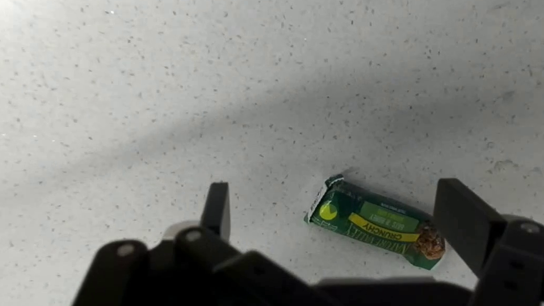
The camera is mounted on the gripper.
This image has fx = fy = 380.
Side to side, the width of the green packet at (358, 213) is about 4 cm.
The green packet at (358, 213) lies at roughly 31 cm from the camera.
